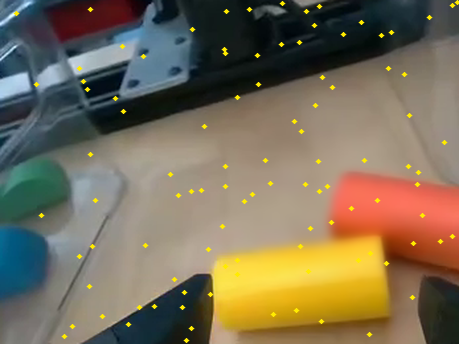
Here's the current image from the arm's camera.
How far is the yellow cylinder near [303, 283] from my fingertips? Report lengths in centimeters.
3.8

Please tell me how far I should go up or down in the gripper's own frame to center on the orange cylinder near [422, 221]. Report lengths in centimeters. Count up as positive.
+0.4

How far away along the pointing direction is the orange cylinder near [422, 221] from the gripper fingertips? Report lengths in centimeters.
4.8

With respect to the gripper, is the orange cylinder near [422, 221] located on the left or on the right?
right

